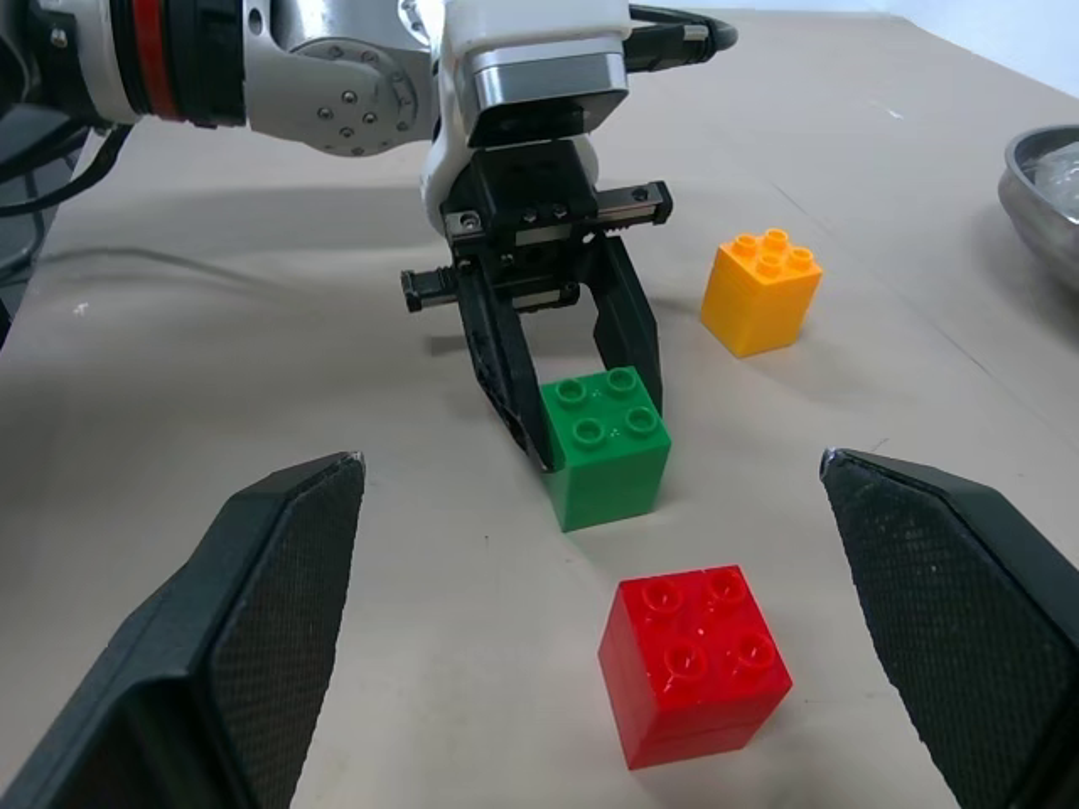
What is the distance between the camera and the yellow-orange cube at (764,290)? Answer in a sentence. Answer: Seen from the camera, the yellow-orange cube at (764,290) lies at a depth of 0.248 m.
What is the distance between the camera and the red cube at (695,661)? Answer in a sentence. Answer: Seen from the camera, the red cube at (695,661) lies at a depth of 0.136 m.
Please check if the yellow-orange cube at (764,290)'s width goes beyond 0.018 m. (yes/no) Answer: yes
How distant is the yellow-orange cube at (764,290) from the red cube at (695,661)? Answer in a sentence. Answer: The real-world distance between the red cube at (695,661) and the yellow-orange cube at (764,290) is approximately 0.156 m.
